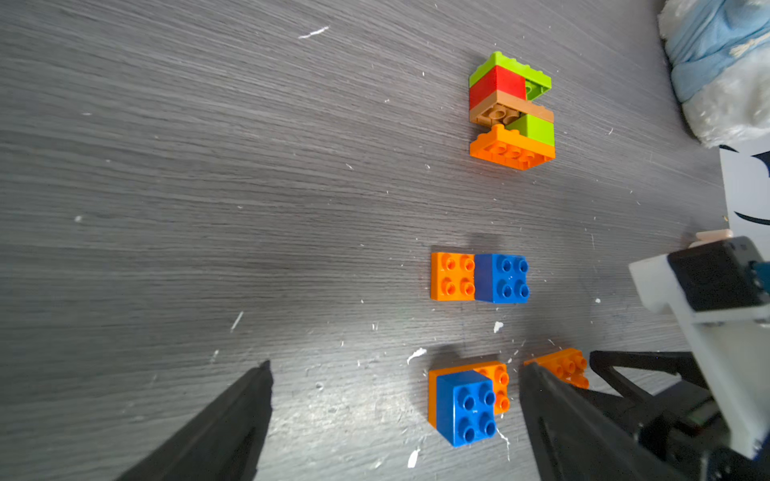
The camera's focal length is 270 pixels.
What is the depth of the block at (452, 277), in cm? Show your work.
True span ≈ 3.1 cm
Opposite edges: (452, 253), (452, 300)
Span in pixels = 300 − 253 = 47 px
Distance from the camera = focal length × true span / span in pixels = 270 × 3.1 / 47 = 17.8 cm
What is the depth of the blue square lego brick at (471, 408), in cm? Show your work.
True span ≈ 3.6 cm
Opposite edges: (436, 409), (494, 408)
Span in pixels = √((494 − 436)² + (409 − 408)²) = 58 px
Distance from the camera = focal length × true span / span in pixels = 270 × 3.6 / 58 = 16.8 cm
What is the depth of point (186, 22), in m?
0.148
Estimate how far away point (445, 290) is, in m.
0.183
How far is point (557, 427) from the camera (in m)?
0.077
